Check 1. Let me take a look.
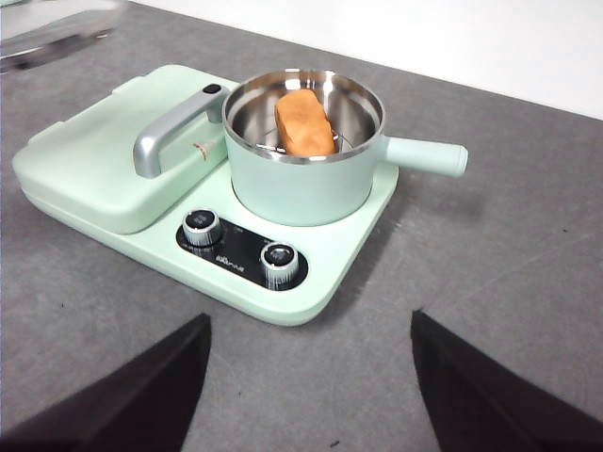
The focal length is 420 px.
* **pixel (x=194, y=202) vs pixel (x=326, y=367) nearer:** pixel (x=326, y=367)
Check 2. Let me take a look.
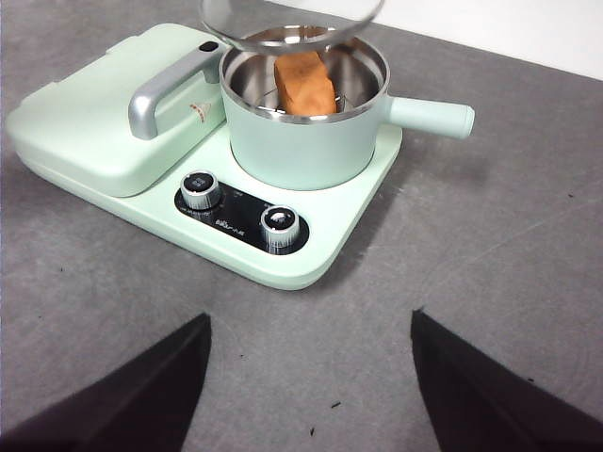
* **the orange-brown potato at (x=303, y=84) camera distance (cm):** 38.6
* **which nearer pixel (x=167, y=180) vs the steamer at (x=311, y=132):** steamer at (x=311, y=132)
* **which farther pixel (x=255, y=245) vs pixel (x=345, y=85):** pixel (x=345, y=85)
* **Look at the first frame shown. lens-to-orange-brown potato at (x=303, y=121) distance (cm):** 40.3
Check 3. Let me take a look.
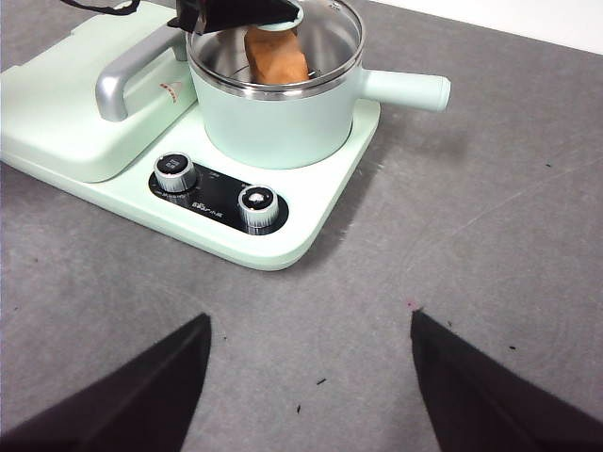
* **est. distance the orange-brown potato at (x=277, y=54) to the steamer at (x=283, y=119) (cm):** 6.7
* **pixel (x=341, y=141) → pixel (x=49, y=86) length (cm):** 29.1
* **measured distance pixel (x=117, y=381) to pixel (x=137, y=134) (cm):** 35.0
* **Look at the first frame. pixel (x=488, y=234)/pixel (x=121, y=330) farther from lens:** pixel (x=488, y=234)
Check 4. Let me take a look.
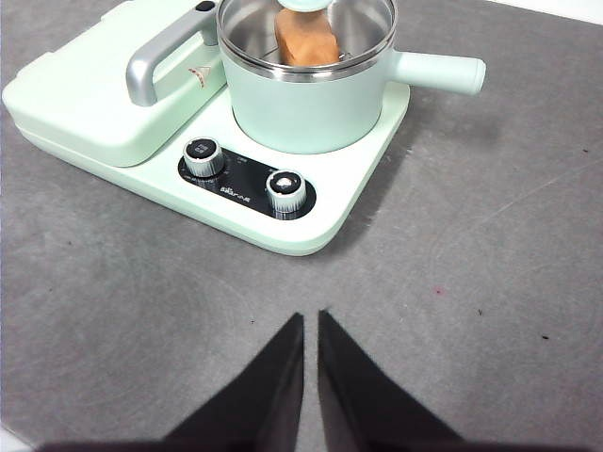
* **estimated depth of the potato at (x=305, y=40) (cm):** 36.9
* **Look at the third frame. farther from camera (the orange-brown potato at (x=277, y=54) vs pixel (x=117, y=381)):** orange-brown potato at (x=277, y=54)
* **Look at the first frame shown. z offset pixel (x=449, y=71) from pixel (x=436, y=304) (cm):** 31.8
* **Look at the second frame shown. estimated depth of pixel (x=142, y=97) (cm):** 38.5
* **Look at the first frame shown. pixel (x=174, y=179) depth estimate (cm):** 42.0
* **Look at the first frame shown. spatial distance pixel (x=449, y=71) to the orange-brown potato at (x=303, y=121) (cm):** 46.0
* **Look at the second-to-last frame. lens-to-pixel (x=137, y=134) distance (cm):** 39.3
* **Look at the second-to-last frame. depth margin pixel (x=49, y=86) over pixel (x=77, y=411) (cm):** 34.3
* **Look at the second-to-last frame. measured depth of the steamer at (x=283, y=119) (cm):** 35.4
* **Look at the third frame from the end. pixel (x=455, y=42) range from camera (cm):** 72.6
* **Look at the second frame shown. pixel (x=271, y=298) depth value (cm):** 39.7
